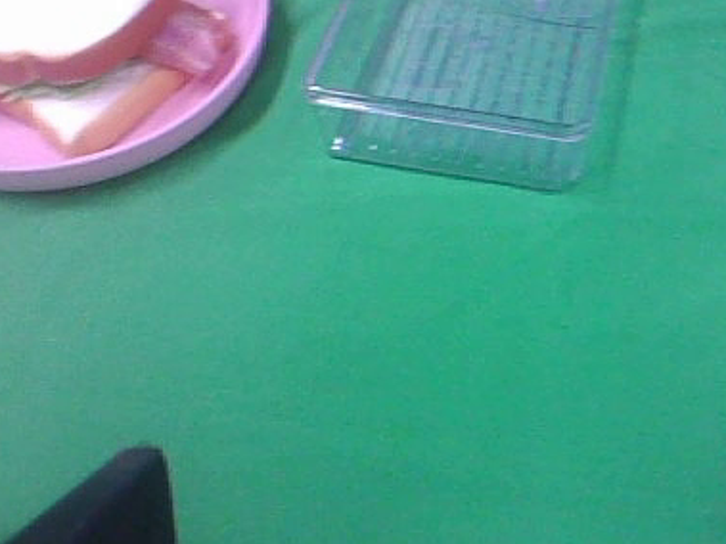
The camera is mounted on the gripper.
**Which is at less depth: point (564, 46) or point (596, 458)?**
point (596, 458)

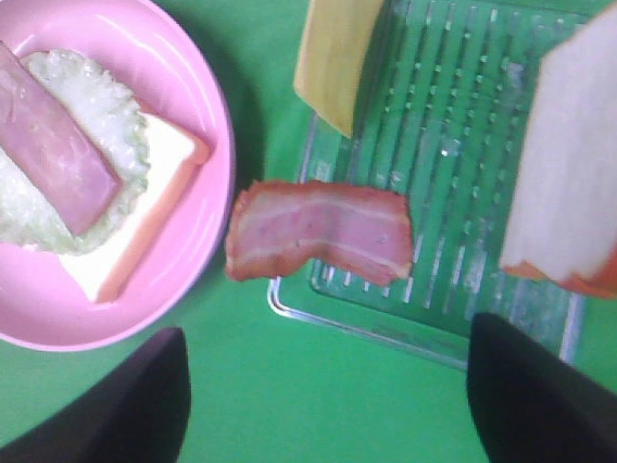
**Which is at less depth: point (557, 132) or point (300, 330)?**
point (557, 132)

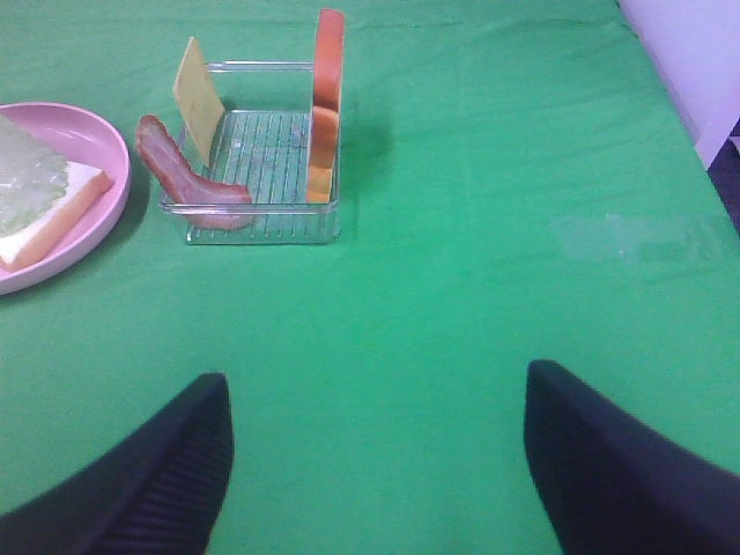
**Which is at less depth: point (554, 158) or point (504, 467)?**
point (504, 467)

